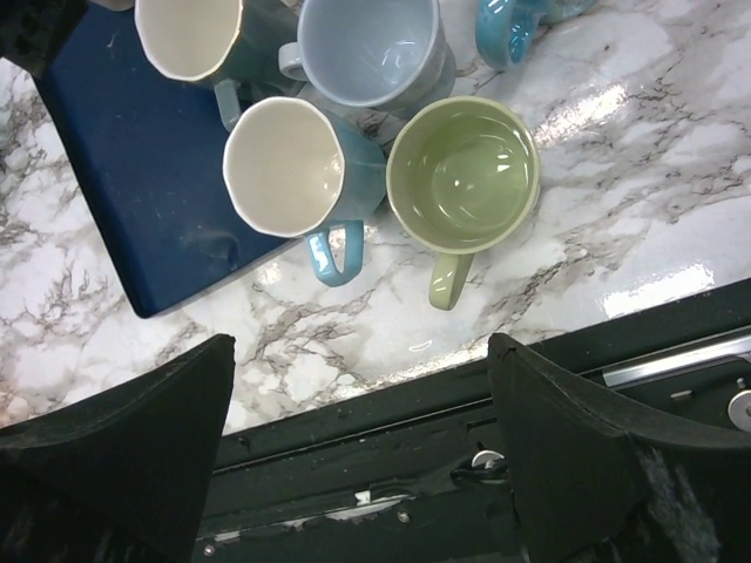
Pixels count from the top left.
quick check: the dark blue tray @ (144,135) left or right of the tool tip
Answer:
left
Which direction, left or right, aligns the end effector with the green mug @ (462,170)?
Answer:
right
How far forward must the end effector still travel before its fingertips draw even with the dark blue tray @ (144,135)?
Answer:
roughly 32 cm
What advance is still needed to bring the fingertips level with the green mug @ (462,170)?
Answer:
roughly 20 cm
